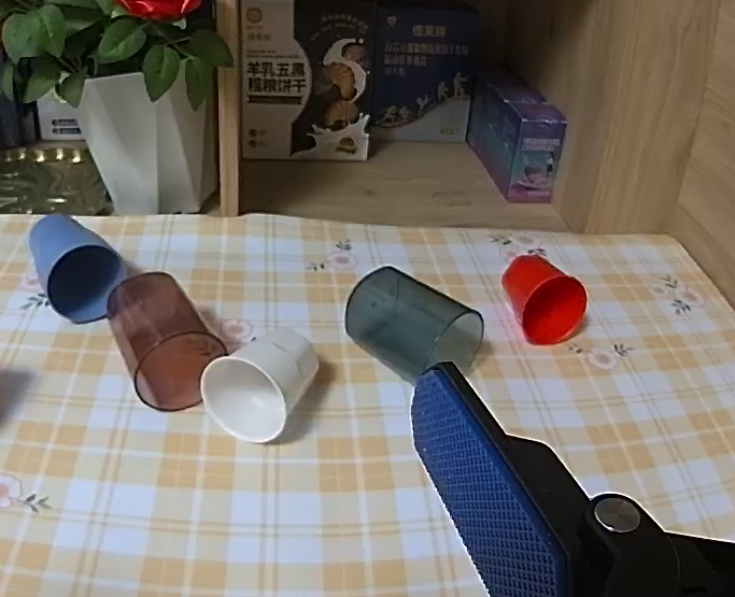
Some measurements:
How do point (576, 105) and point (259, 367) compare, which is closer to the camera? Point (259, 367).
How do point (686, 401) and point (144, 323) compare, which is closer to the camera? Point (144, 323).
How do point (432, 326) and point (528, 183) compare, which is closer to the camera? Point (432, 326).
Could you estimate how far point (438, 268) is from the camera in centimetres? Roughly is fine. 66 cm.
